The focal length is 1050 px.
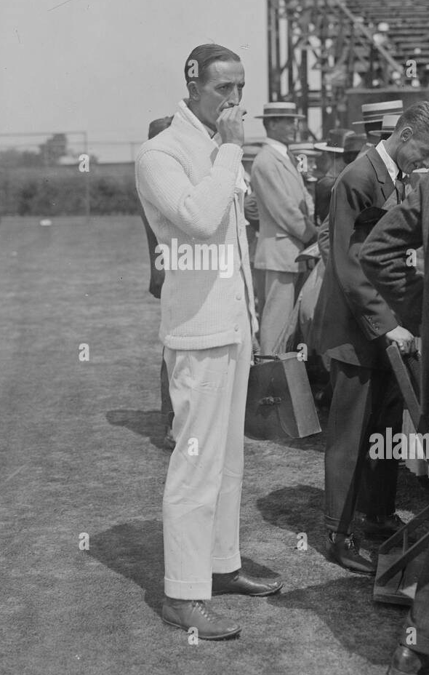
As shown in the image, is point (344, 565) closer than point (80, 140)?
Yes

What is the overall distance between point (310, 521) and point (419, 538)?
25.6 inches

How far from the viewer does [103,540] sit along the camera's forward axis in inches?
188

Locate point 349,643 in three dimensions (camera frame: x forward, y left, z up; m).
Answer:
(3.72, -0.47, -1.07)

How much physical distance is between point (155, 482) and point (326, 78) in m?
16.9

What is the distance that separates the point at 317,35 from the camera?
22.9 metres

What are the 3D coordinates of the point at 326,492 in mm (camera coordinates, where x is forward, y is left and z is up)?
(4563, -481, -665)

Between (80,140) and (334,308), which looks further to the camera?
(80,140)

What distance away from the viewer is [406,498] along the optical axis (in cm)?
533

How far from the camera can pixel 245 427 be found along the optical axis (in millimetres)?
4968

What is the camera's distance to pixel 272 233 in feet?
23.9

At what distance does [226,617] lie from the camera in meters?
3.84

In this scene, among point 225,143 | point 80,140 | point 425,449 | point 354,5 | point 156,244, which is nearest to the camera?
point 225,143

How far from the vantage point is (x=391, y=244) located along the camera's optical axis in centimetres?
345

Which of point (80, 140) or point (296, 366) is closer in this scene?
point (296, 366)

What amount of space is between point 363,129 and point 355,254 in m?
3.99

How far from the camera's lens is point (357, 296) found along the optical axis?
425cm

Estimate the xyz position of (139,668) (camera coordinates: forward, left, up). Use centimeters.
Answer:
(352, 25, -110)

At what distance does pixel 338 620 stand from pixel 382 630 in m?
0.18

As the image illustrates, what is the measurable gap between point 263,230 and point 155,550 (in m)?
3.24

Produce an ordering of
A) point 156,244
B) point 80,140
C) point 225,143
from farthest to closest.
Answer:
point 80,140
point 156,244
point 225,143

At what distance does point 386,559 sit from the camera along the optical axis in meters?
4.29

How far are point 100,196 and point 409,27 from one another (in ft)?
31.5
